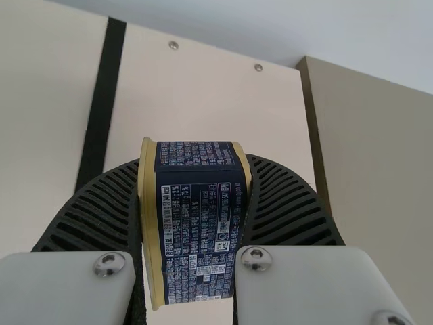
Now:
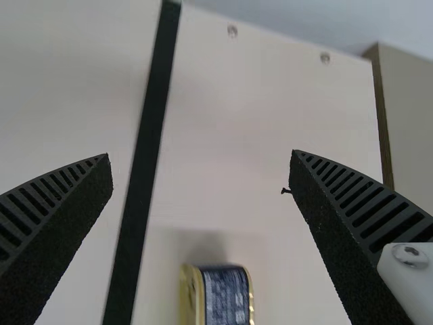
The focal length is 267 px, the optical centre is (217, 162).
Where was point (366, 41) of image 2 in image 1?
[295, 55]
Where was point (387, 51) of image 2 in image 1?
[313, 63]
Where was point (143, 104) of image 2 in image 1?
[91, 111]
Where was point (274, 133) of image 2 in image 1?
[213, 134]
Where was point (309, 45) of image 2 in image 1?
[244, 58]
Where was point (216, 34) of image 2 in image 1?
[159, 50]
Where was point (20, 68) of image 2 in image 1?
out of view
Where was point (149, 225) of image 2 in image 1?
hidden
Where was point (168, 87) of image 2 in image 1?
[114, 96]
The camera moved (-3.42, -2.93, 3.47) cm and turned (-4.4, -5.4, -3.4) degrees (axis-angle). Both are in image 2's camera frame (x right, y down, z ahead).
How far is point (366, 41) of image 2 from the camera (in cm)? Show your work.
Match in image 1: (295, 55)
Lens distortion: small
Without the rotation = (295, 55) rotated by (4.4, 5.4, 3.4) degrees = (334, 32)
Disparity in x = 334 - 366 = -32 px
Pixels from centre = 334 - 217 = 117 px
Depth = (focal length · move right - pixels from centre · move ahead) / disparity = (267 · (-3.42) - 117 · 3.47) / (-32) = (-913.14 - 405.99) / (-32) = -1319.13 / (-32) = 41.2 cm
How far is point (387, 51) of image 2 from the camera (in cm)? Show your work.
Match in image 1: (313, 63)
Lens distortion: small
Without the rotation = (313, 63) rotated by (4.4, 5.4, 3.4) degrees = (353, 41)
Disparity in x = 353 - 387 = -34 px
Pixels from centre = 353 - 217 = 136 px
Depth = (focal length · move right - pixels from centre · move ahead) / disparity = (267 · (-3.42) - 136 · 3.47) / (-34) = (-913.14 - 471.92) / (-34) = -1385.06 / (-34) = 40.7 cm
